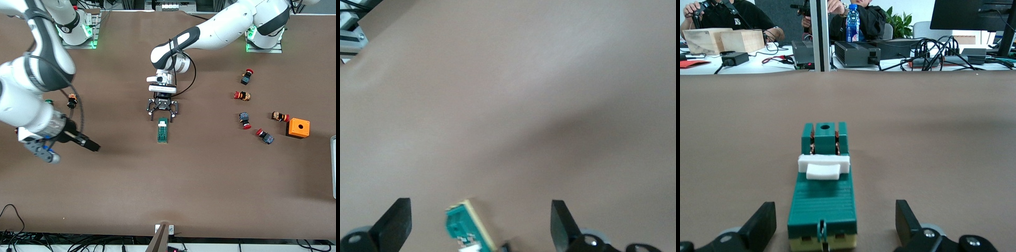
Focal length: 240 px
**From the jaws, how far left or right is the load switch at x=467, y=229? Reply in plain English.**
Estimate: 4.5 cm left.

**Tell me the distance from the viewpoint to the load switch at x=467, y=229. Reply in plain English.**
Roughly 44.3 cm.

